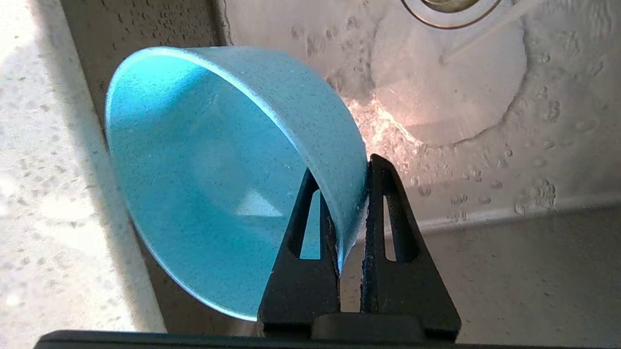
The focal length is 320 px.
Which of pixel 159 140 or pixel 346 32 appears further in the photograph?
pixel 346 32

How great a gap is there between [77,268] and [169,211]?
0.064m

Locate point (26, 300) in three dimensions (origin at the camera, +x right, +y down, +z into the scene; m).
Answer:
(-0.178, 0.076, 0.195)

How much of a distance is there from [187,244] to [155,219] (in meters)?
0.024

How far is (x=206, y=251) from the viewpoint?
0.638 feet

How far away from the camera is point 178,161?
19.7 cm

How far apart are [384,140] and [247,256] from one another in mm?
210

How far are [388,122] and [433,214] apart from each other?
122 mm

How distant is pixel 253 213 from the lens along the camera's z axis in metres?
0.209

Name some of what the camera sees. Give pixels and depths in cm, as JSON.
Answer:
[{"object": "small teal-blue bowl", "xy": [204, 170], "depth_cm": 20.5}]

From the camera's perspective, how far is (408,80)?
1.053 feet

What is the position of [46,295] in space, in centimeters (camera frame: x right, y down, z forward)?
(-16.3, 7.3, 19.3)

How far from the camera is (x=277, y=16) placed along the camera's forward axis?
0.322 metres

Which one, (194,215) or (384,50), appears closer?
(194,215)

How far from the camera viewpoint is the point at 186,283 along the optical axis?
178 millimetres

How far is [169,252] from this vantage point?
185mm

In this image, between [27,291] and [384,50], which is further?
[384,50]

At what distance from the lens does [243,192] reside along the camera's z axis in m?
0.207
